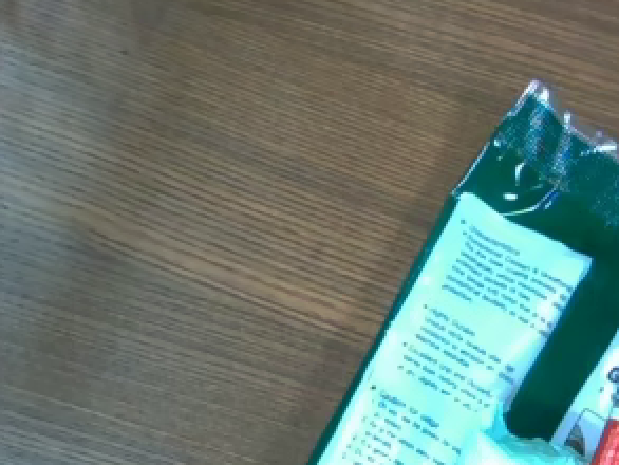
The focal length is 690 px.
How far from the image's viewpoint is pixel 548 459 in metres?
0.218

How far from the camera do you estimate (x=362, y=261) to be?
258 millimetres

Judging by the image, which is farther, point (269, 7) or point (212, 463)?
point (269, 7)

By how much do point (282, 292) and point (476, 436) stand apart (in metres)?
0.084

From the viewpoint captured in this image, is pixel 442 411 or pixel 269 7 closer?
pixel 442 411

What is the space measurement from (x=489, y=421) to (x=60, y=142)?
0.187m

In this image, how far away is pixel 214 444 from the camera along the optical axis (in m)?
0.244

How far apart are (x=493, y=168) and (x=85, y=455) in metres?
0.182

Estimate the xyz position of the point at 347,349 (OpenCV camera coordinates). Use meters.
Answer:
(0.014, 0.043, 0.253)

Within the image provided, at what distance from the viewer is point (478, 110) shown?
0.272 metres

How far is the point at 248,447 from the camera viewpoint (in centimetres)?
24.4

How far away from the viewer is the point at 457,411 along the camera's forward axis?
0.236 metres

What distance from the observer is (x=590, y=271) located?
0.252 m

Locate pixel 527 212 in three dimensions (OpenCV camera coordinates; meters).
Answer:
(0.079, -0.007, 0.256)

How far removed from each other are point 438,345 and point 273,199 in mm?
80

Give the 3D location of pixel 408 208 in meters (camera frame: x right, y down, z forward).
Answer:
(0.037, -0.009, 0.263)

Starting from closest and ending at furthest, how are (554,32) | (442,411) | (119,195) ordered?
(442,411) → (119,195) → (554,32)

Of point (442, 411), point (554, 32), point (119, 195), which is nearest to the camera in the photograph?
point (442, 411)

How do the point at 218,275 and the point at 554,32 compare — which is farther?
the point at 554,32

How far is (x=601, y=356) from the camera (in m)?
0.245

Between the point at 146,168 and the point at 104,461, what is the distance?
0.358ft

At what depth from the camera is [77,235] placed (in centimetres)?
25.2

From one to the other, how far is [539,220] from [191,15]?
6.04 inches
